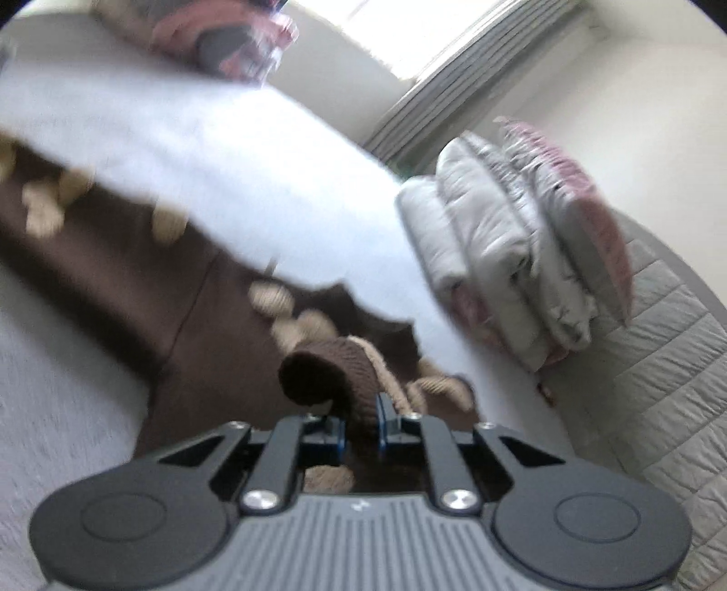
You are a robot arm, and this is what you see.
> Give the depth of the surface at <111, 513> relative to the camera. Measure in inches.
1.7 inches.
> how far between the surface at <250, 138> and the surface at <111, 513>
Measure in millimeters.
704 millimeters.
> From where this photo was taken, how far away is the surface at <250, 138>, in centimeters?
59.5 centimeters.
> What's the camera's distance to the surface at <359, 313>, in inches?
15.1 inches.
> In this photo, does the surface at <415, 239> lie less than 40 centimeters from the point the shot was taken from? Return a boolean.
False
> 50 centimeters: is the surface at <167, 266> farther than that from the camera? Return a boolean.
False
